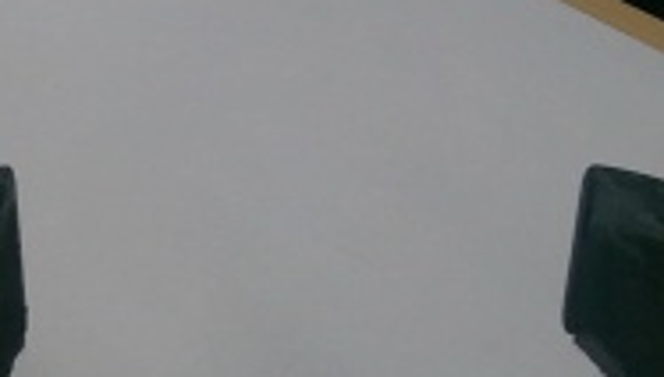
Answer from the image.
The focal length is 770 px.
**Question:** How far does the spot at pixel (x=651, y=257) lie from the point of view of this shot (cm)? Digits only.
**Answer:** 8.7

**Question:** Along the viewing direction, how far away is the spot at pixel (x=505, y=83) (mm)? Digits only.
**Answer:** 341

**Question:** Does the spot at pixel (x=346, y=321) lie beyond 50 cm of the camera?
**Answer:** no

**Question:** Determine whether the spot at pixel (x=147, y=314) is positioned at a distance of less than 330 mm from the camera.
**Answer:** yes

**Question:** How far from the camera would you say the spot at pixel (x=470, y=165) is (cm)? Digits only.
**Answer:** 28.8

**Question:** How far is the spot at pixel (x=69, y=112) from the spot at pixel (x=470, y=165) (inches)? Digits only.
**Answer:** 5.6

